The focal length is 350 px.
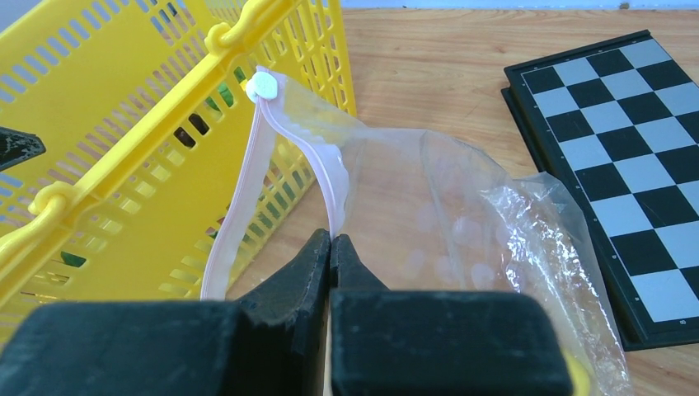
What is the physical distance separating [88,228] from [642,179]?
1.477ft

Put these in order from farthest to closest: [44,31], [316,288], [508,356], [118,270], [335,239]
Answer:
1. [44,31]
2. [118,270]
3. [335,239]
4. [316,288]
5. [508,356]

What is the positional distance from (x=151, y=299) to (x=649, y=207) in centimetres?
44.8

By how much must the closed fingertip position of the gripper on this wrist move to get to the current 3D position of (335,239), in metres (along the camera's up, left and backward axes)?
(0.002, -0.002, 0.018)

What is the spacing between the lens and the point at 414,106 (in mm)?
484

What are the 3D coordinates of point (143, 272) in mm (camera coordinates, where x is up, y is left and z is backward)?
(-63, 167, -291)

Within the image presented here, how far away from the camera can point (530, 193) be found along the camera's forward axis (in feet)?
1.077

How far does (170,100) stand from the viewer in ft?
0.760

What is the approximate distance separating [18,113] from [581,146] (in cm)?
61.1

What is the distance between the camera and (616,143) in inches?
13.58

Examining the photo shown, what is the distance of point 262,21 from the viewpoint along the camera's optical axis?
25.6 centimetres

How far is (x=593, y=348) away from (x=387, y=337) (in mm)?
326

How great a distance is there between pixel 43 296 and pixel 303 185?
0.882ft

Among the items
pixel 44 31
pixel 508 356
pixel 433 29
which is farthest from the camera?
pixel 433 29

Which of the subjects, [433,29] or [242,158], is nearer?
[242,158]

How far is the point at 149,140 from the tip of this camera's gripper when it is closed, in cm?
15.4

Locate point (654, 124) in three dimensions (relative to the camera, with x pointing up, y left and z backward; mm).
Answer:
(70, -303, -343)

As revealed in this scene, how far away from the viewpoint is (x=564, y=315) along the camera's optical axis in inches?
11.20

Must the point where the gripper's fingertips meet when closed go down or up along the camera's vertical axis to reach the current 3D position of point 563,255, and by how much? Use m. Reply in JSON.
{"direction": "down", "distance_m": 0.033}

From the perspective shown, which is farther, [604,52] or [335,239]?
[604,52]

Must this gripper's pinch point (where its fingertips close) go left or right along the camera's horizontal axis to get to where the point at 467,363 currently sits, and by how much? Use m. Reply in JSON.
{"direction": "right", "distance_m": 0.016}

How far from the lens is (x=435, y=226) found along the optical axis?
32.4 centimetres

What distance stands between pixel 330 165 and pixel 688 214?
336mm

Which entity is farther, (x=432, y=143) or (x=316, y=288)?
(x=432, y=143)

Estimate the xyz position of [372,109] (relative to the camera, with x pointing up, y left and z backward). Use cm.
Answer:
(12.3, -3.8, -50.1)

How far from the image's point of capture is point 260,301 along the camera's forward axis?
0.078 meters

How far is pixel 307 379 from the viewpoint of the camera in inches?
2.77
